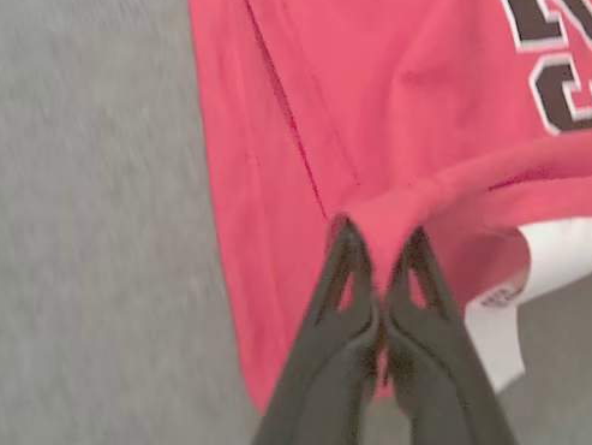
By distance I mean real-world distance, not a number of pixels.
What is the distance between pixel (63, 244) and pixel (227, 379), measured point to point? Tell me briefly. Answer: Around 0.061 m.
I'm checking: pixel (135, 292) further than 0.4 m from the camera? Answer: no
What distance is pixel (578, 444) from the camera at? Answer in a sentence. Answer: I'd say 0.217 m.
